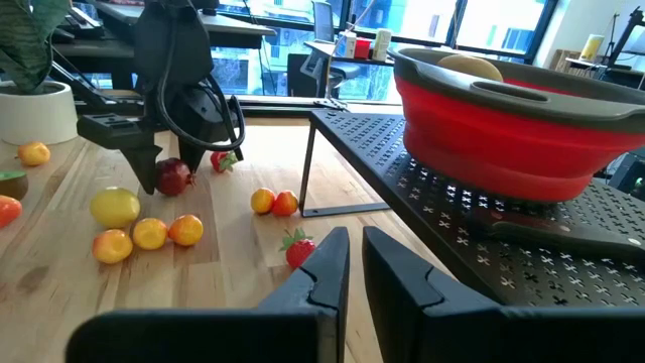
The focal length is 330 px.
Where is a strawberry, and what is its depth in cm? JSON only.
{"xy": [223, 159], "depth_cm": 48.7}
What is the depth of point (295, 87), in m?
3.384
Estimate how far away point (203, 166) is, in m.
0.498
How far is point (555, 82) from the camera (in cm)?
31.2
